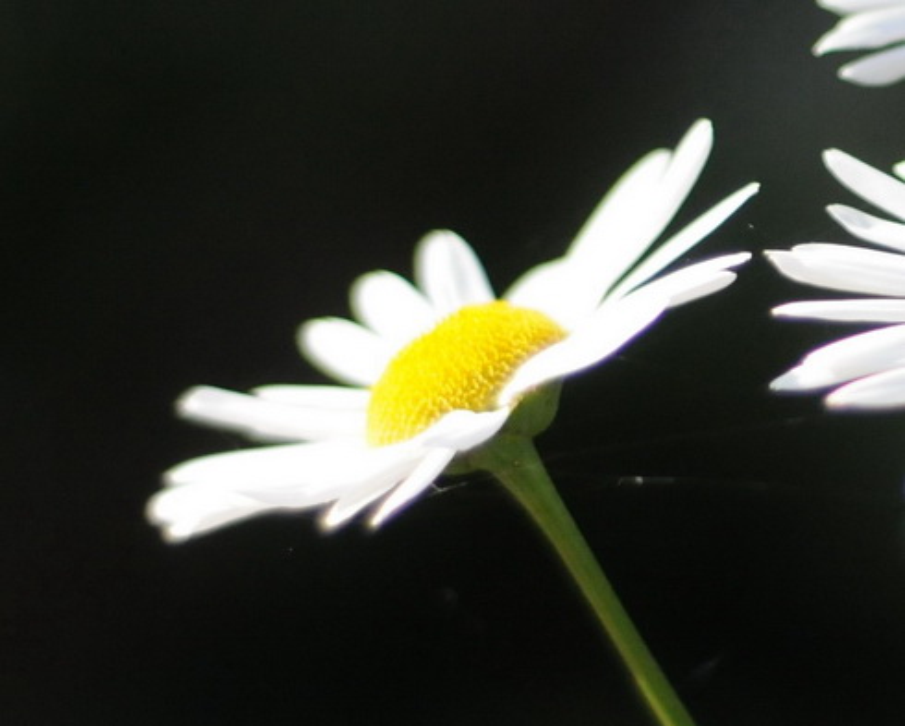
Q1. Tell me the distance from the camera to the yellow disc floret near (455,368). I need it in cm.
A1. 12.4 cm

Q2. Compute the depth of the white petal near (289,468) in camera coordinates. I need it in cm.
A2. 12.7 cm

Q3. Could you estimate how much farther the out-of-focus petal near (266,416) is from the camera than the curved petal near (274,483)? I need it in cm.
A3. 2.5 cm

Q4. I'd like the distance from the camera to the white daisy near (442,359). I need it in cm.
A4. 12.6 cm

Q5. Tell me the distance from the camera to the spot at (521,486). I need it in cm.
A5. 11.1 cm

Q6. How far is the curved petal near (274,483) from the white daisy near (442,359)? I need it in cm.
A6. 1.5 cm

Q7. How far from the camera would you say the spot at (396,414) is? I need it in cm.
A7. 12.8 cm

